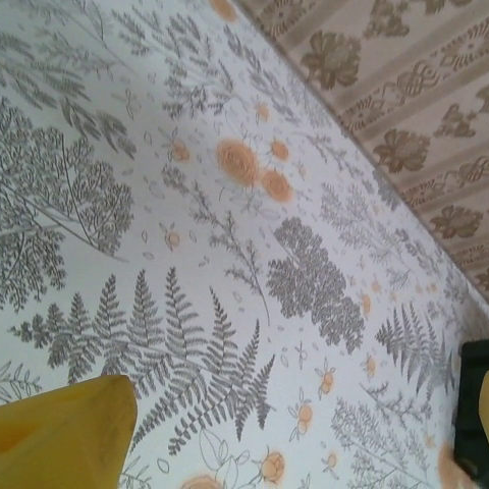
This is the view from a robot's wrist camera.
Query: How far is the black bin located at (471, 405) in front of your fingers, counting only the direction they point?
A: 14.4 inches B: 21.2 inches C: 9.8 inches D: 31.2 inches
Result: C
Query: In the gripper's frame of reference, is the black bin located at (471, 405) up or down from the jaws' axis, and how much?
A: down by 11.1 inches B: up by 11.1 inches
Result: A
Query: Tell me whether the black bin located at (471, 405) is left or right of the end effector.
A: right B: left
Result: A
